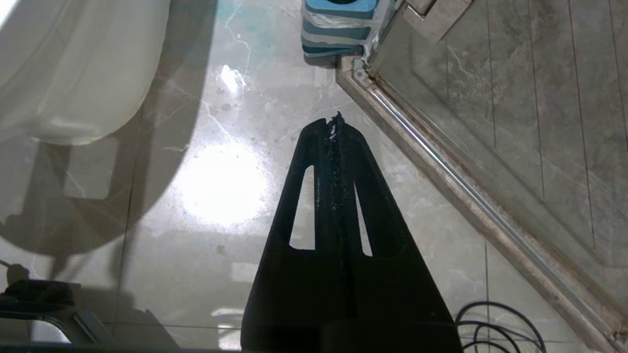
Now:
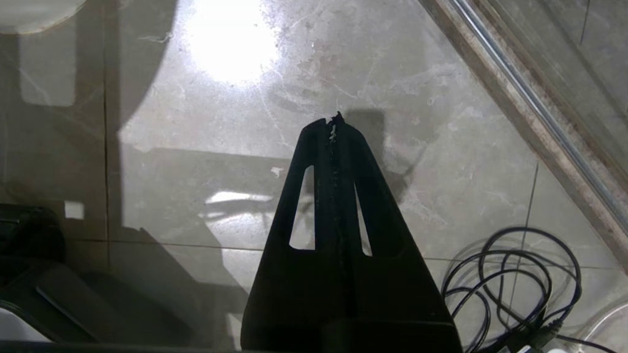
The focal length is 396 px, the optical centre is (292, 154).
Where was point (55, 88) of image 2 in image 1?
[92, 186]
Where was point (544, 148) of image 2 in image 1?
[486, 228]
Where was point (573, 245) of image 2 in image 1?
[532, 319]
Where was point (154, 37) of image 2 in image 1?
[176, 147]
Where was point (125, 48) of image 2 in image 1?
[152, 155]
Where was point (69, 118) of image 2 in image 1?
[98, 210]
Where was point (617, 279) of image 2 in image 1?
[581, 352]
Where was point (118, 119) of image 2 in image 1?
[140, 211]
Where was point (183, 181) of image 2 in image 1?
[188, 264]
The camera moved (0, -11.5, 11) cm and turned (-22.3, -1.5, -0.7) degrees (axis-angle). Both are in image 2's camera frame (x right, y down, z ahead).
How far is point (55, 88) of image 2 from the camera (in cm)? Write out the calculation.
Match in image 1: (92, 186)
Lens distortion: small
Corrected for the turn = (92, 186) rotated by (22.3, 1.5, 0.7) degrees = (96, 26)
Parallax in y = 26 − 88 = -62 px
Pixels from centre = 26 − 154 = -128 px
Depth = (focal length × move down − pixels from centre × move ahead) / parallax = (396 × (-11.5) − (-128) × 11) / (-62) = (-4554 − (-1408)) / (-62) = -3146 / (-62) = 50.7 cm
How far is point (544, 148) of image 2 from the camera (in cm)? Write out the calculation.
Match in image 1: (486, 228)
Lens distortion: small
Corrected for the turn = (486, 228) rotated by (22.3, 1.5, 0.7) degrees = (500, 74)
Parallax in y = 74 − 148 = -74 px
Pixels from centre = 74 − 154 = -80 px
Depth = (focal length × move down − pixels from centre × move ahead) / parallax = (396 × (-11.5) − (-80) × 11) / (-74) = (-4554 − (-880)) / (-74) = -3674 / (-74) = 49.6 cm
